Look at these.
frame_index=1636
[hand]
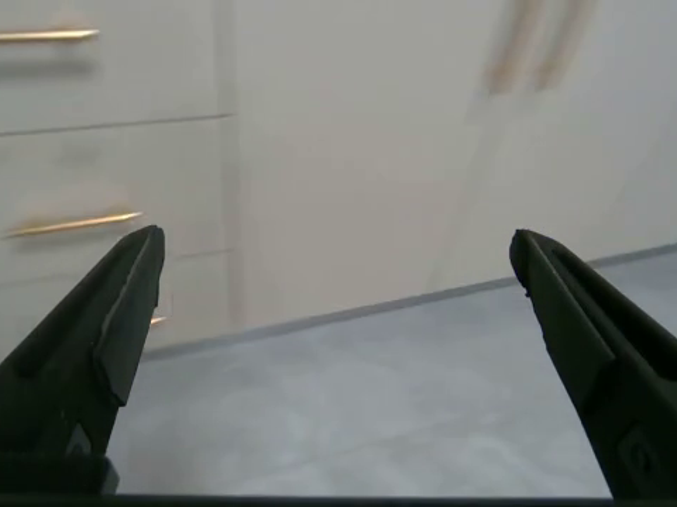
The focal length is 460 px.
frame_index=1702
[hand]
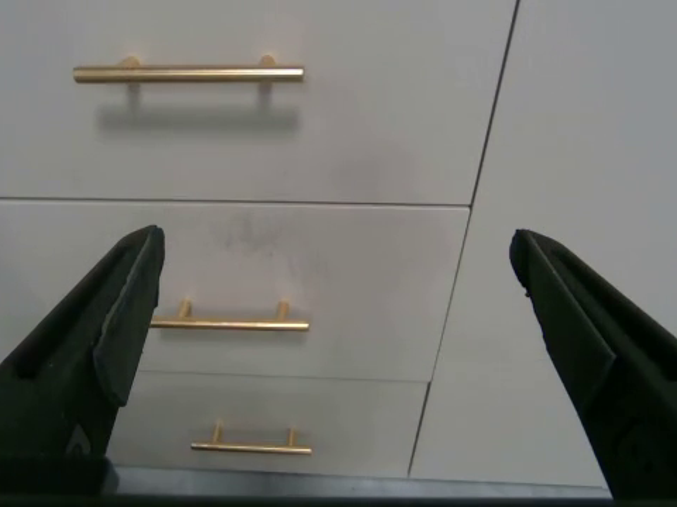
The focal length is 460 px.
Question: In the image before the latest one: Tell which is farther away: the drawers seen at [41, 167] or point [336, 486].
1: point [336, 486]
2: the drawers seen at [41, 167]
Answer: 1: point [336, 486]

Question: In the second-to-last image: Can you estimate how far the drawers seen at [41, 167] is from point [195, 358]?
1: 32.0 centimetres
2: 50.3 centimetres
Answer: 2: 50.3 centimetres

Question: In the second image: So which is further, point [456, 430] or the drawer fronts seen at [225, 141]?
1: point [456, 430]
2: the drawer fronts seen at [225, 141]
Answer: 1: point [456, 430]

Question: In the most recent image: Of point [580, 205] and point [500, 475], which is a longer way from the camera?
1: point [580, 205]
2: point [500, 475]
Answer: 2: point [500, 475]

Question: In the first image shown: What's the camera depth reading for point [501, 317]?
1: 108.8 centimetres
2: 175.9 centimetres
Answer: 1: 108.8 centimetres

